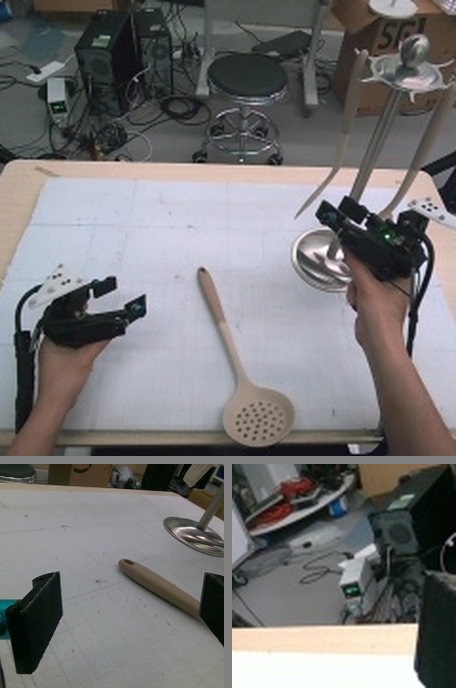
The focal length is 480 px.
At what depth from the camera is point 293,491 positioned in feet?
9.779

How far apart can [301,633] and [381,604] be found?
1.278m

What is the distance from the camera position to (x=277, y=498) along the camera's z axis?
10.099 feet

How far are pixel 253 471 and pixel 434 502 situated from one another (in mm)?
1685

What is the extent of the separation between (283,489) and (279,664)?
8.486 ft

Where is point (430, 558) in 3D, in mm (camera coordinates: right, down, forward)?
(287, -60, 1768)

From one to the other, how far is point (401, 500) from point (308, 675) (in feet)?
4.315

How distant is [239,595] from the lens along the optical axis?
8.102 ft

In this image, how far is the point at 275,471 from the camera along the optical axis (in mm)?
3125

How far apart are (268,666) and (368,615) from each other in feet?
4.209

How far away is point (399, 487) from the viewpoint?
1.885 m

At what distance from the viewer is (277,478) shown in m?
3.141

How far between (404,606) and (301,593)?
0.576 m

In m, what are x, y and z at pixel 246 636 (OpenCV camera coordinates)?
(-0.132, 0.081, 0.640)

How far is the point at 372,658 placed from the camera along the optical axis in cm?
49.5

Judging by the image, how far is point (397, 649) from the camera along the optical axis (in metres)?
0.493

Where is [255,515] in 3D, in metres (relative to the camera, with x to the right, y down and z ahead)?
(-0.564, -0.380, 3.027)

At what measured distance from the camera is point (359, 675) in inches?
18.71
